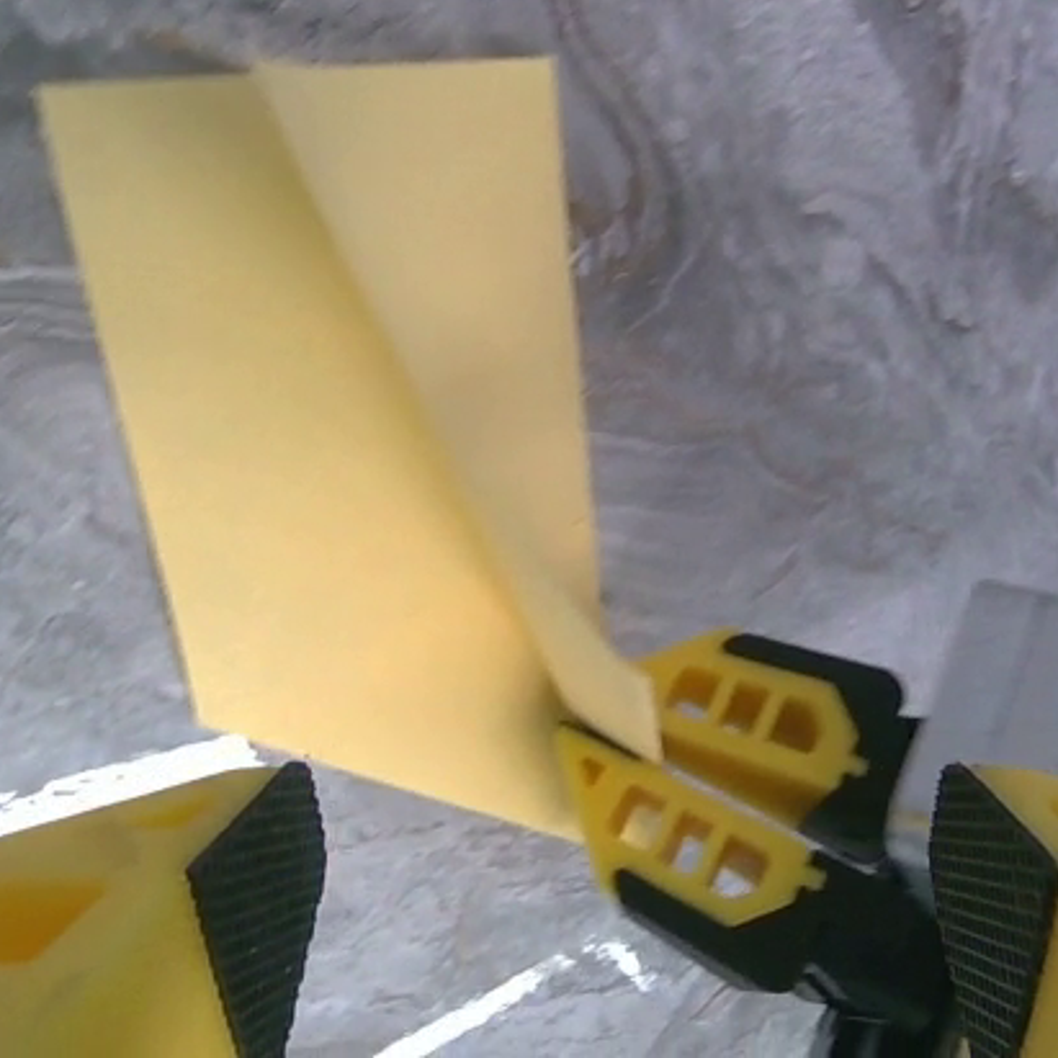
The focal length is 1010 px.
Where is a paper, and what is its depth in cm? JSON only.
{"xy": [323, 248], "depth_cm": 16.9}
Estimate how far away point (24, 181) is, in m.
0.135
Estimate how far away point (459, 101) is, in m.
0.185
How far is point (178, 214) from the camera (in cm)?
15.1
